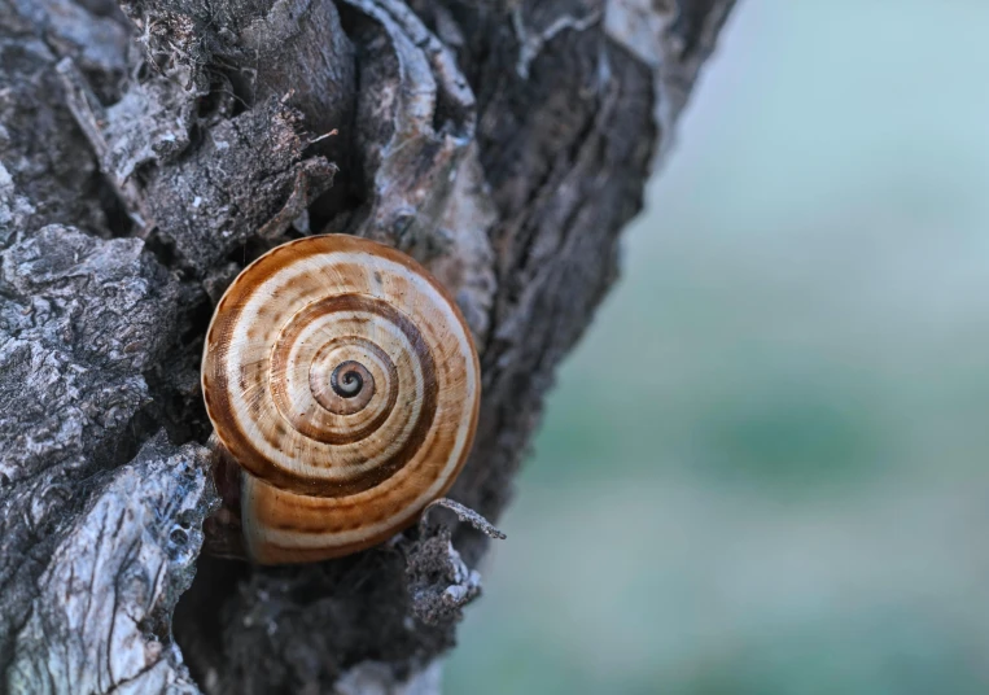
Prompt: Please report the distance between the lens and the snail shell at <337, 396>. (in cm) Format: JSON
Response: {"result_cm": 6.7}

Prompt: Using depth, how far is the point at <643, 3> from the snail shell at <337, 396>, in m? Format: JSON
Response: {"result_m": 0.037}

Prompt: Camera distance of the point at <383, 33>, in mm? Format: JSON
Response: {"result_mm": 75}

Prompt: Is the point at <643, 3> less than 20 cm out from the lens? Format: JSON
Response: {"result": true}

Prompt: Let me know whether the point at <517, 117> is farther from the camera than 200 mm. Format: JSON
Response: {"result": false}

